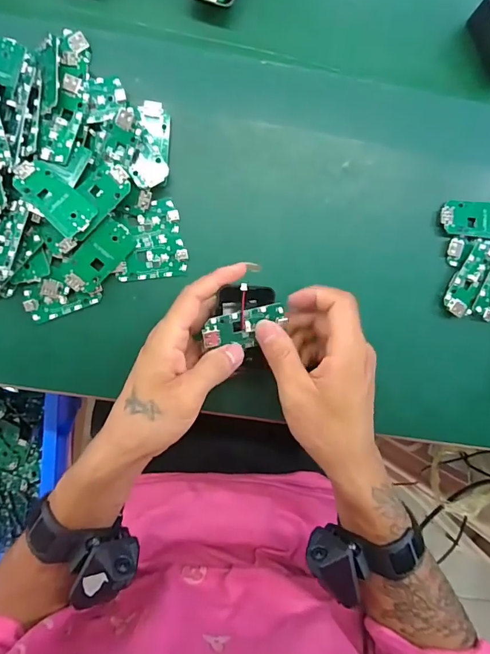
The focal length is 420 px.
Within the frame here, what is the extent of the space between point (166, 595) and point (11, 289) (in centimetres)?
29.0

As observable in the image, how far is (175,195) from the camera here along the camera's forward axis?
0.347 m

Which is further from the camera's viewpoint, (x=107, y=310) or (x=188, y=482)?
(x=188, y=482)

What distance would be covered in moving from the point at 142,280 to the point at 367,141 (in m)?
0.224

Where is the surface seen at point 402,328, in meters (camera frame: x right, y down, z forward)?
(0.140, 0.001, 0.371)

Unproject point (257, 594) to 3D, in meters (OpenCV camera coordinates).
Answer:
(0.011, 0.242, 0.378)

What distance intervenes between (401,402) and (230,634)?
0.235 meters

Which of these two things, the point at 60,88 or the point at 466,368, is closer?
the point at 60,88

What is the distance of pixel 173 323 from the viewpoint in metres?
0.281

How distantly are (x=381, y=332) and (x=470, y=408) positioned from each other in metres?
0.108

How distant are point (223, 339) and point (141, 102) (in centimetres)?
20.1

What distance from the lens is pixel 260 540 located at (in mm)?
418

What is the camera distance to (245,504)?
1.409 feet

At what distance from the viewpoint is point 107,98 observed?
324 millimetres

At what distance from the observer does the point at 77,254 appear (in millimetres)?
333

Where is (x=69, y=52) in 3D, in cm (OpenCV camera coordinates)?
(-13.6, -21.3, 32.4)

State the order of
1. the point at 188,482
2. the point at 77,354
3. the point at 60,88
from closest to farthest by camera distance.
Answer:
the point at 60,88 → the point at 77,354 → the point at 188,482

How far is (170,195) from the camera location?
0.346m

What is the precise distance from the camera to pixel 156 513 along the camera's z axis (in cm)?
42.0

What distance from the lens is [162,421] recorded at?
0.899 ft

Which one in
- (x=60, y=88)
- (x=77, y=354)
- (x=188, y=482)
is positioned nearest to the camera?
(x=60, y=88)

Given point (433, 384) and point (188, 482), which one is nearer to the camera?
point (433, 384)
